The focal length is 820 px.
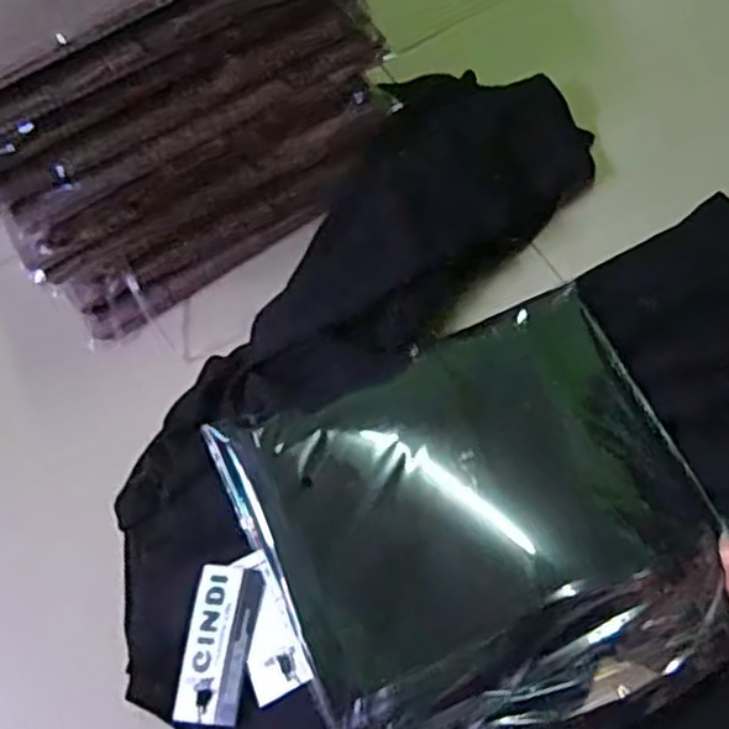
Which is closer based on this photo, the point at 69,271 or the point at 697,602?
the point at 697,602

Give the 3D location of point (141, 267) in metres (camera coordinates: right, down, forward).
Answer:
(-0.163, -0.074, 0.649)

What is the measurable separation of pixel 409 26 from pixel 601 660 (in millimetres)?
645

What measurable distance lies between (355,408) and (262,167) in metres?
0.214

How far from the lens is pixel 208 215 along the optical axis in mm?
645

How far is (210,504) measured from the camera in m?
0.553

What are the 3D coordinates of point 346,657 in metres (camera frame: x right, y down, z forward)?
(-0.007, 0.167, 0.481)

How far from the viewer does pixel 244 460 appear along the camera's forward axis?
1.751 ft

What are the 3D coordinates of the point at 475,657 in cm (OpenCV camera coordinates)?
(6.7, 17.2, 48.4)

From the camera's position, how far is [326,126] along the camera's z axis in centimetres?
63.2

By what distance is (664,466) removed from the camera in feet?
1.683

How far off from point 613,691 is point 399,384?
230mm

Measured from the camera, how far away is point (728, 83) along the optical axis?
825 mm

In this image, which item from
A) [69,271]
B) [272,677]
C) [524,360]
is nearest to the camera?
[272,677]

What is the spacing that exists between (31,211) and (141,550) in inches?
9.03

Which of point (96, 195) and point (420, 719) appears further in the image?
point (96, 195)

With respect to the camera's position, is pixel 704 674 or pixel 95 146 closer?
pixel 704 674

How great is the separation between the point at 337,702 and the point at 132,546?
0.178 m

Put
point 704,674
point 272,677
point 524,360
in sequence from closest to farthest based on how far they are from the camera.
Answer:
point 704,674 < point 272,677 < point 524,360

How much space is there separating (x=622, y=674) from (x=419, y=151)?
15.52 inches

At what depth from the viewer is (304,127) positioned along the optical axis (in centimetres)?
62.5

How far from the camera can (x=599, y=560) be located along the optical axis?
1.639ft

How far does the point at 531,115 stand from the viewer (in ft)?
2.107
